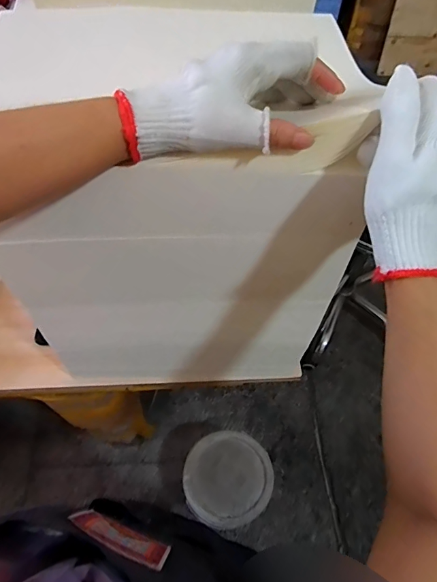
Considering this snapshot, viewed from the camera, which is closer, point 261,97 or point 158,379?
point 261,97

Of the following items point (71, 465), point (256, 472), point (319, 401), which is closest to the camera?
point (256, 472)

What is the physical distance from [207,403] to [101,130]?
147.9 centimetres

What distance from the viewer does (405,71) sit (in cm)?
28.6

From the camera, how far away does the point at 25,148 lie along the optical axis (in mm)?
274

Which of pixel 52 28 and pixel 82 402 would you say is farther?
pixel 82 402

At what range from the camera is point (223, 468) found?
50.78 inches

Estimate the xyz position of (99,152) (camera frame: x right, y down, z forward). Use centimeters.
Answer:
(-8.6, -10.0, 29.6)

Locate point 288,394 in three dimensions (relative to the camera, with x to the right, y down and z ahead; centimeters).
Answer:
(29.3, 42.9, 171.0)

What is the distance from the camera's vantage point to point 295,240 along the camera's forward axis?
0.42 meters

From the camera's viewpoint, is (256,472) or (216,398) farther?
(216,398)

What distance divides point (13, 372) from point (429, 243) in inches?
27.76

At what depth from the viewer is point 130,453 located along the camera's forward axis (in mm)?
1551

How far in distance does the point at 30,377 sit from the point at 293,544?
4.026 feet

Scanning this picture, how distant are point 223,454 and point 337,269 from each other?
1.01 metres

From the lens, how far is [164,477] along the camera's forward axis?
5.132ft

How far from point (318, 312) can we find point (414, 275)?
0.26 metres

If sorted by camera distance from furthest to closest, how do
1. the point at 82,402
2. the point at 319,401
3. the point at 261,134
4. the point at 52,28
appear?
the point at 319,401 → the point at 82,402 → the point at 52,28 → the point at 261,134

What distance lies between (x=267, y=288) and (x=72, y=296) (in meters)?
0.24

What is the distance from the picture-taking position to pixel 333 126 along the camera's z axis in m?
0.31

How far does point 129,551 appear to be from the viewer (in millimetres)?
318

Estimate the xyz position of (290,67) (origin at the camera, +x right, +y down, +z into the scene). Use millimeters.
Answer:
(53, -164, 301)

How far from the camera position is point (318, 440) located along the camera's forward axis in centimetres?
164.4
